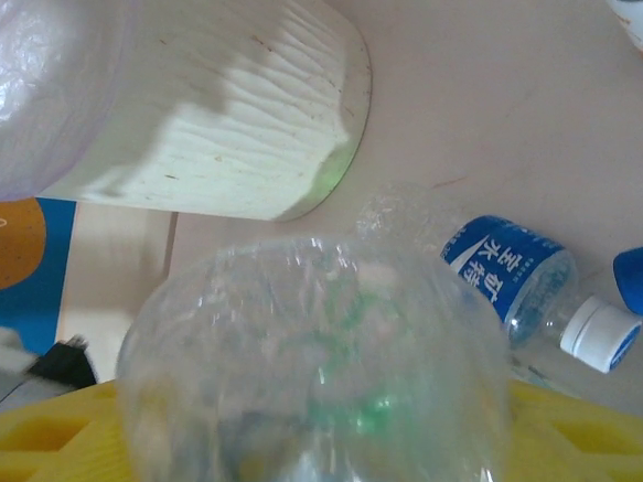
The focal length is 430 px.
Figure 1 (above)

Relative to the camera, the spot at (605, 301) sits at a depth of 201 mm.
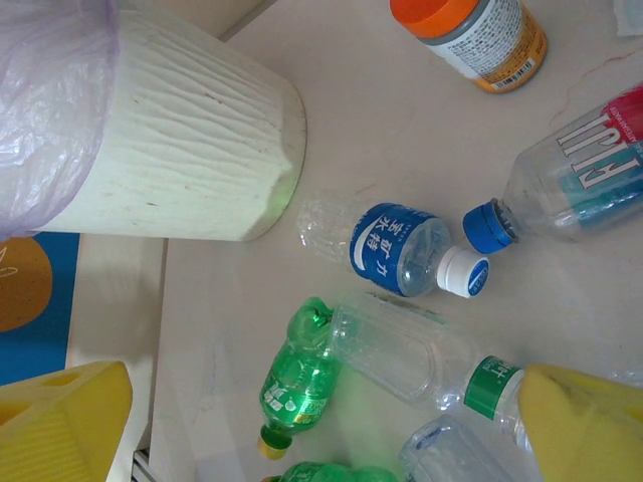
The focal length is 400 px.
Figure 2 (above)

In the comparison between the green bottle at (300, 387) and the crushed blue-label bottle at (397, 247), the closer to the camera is the crushed blue-label bottle.
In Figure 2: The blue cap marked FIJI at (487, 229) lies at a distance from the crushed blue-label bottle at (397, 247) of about 57 mm.
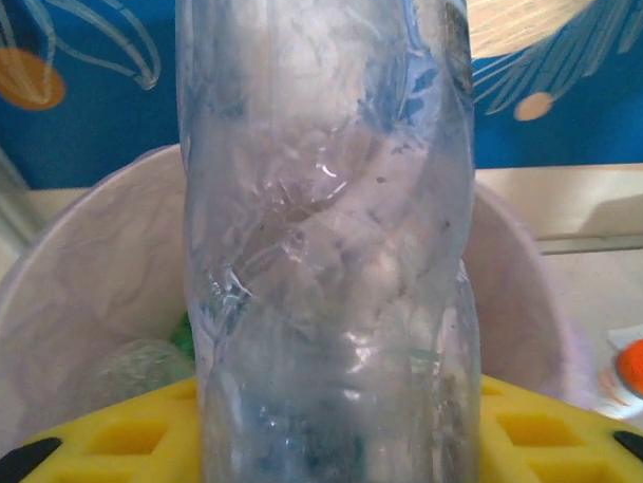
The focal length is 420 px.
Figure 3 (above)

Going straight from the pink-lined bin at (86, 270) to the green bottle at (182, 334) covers 117 mm.
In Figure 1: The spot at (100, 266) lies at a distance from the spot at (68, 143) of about 466 mm.
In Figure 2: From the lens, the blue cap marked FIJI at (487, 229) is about 239 mm away.
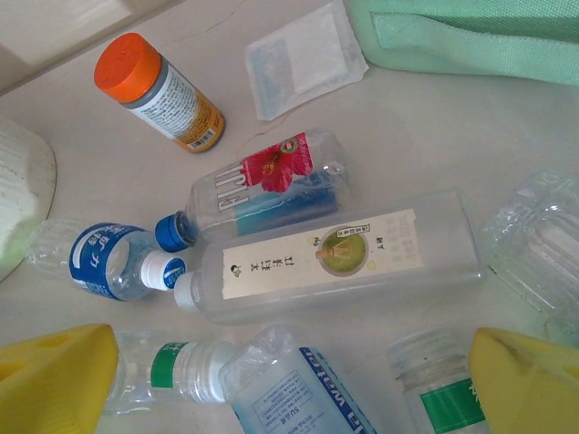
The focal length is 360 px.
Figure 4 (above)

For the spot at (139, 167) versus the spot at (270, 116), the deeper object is the spot at (139, 167).
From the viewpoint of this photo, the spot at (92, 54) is 498 mm away.
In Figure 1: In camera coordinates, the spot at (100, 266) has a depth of 649 mm.
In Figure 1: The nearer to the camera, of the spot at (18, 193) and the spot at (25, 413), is the spot at (25, 413).
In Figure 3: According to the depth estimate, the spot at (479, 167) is 503 mm from the camera.
